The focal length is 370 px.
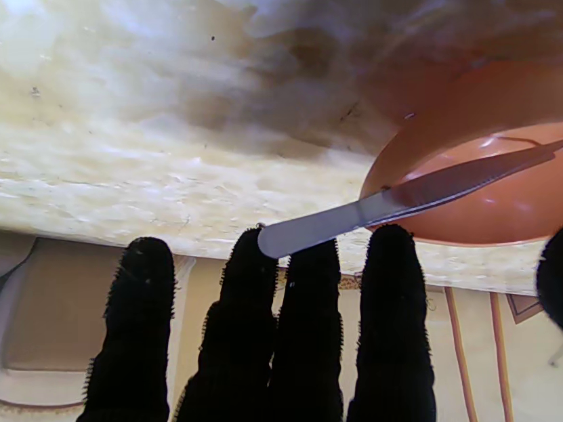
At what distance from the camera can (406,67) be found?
0.121 m

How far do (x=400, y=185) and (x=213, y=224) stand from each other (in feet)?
0.626

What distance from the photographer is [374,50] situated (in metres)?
0.115

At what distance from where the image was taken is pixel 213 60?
12.5 centimetres

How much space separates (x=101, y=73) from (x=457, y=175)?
125 mm

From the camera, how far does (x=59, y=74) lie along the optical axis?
5.35 inches

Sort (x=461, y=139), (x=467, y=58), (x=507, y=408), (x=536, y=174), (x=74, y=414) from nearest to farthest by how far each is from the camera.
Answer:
(x=461, y=139) < (x=467, y=58) < (x=536, y=174) < (x=74, y=414) < (x=507, y=408)

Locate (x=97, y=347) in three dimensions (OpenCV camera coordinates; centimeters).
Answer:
(-14.7, 11.0, 30.3)

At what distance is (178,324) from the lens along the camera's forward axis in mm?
340

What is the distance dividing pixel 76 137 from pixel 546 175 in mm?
202

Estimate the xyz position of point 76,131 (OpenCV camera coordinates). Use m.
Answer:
(-0.090, -0.035, 0.169)

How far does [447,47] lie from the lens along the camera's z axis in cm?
11.2

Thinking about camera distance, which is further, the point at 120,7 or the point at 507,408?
the point at 507,408

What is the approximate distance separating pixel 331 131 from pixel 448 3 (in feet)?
0.219

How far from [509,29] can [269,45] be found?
71 mm

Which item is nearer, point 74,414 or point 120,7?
point 120,7

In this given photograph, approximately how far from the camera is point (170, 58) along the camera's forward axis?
0.125 m

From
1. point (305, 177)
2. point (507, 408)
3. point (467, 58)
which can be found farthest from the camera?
point (507, 408)

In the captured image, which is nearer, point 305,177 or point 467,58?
point 467,58

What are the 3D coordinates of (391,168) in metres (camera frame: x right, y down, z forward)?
(0.033, -0.013, 0.108)

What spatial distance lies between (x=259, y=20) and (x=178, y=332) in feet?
0.961

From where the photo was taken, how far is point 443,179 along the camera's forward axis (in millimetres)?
110

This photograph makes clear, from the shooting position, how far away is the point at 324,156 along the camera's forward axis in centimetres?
17.6
